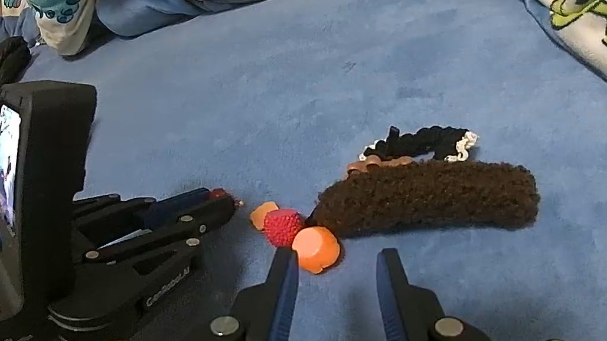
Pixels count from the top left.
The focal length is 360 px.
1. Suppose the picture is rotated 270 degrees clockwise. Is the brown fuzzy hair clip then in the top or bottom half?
Top.
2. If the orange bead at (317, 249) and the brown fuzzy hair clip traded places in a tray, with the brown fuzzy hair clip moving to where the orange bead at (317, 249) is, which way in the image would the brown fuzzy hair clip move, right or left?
Left.
